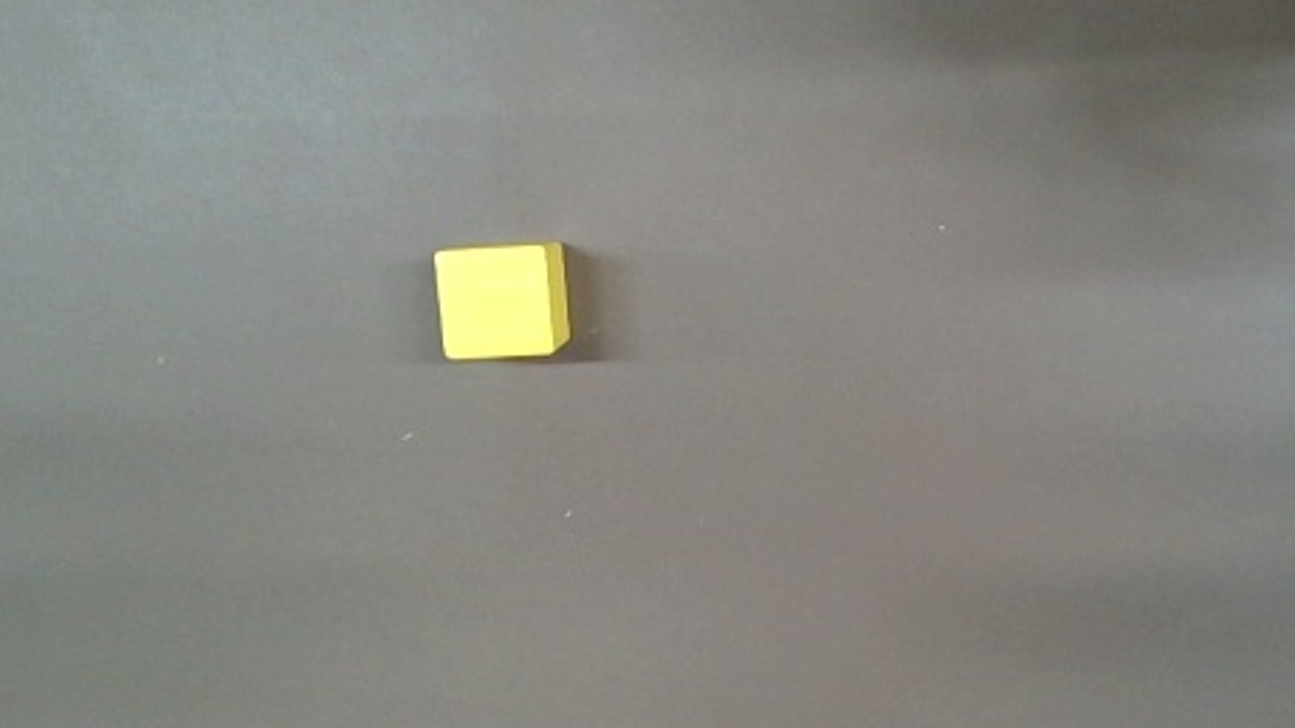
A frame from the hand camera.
The estimated width of the yellow block is 5 cm.
